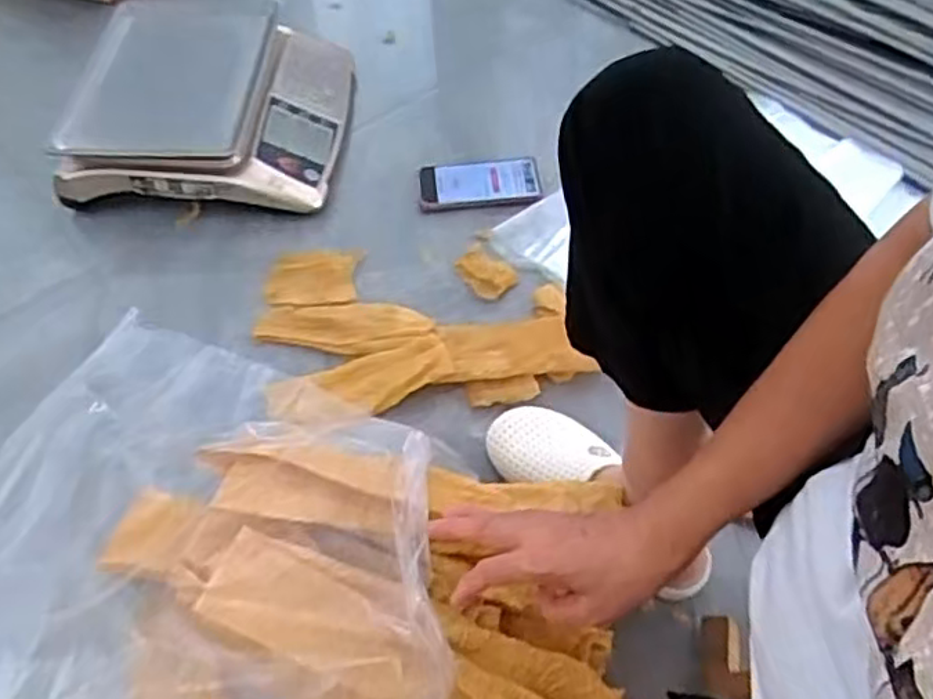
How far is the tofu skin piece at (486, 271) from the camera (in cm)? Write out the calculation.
Opposite edges: (466, 251), (506, 293)
Physical span ≈ 7.2 cm
Span in the image = √((506 - 466)² + (293 - 251)²) = 58 px
Focal length ≈ 810 px
Depth = focal length × physical span / span in the image = 810 × 7.2 / 58 = 100.6 cm
